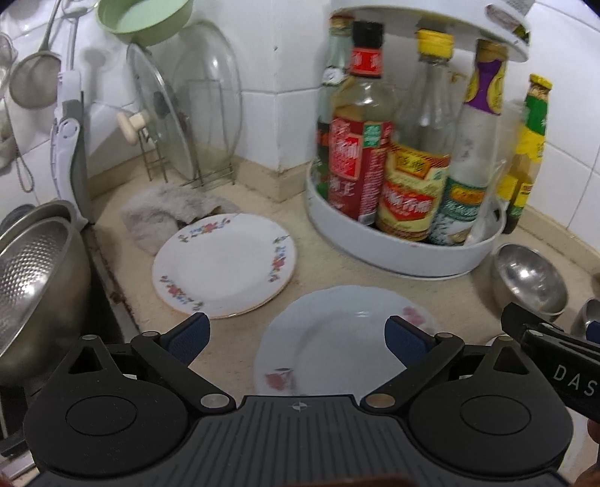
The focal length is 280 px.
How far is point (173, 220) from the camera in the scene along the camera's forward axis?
35.6 centimetres

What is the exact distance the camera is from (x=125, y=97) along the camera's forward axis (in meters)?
0.421

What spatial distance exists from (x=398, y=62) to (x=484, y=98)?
0.314m

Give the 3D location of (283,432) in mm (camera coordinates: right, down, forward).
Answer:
(-3, 37, 48)

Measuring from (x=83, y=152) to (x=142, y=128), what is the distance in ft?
0.362

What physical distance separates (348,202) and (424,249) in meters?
0.095

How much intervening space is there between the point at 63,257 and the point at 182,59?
1.122 feet

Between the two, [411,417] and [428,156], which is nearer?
[411,417]

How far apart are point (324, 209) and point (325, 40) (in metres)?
0.273

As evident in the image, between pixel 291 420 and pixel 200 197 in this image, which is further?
pixel 200 197

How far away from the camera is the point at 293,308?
260 millimetres

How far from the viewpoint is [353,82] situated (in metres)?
0.220

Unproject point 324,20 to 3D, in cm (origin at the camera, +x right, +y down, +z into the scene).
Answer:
(3.8, -35.0, 30.9)

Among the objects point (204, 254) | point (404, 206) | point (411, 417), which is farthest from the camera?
point (204, 254)

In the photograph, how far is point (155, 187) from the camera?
1.194ft

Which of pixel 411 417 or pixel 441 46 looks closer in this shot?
pixel 411 417

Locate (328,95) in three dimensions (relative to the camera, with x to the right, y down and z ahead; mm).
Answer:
(33, -182, 285)

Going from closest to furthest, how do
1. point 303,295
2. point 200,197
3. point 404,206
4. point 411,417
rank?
point 411,417
point 404,206
point 303,295
point 200,197

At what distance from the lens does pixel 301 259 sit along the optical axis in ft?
1.101

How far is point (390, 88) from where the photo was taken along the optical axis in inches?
8.90

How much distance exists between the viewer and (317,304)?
0.870 ft

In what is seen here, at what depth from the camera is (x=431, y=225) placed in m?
0.278

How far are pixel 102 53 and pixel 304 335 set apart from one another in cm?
61.2
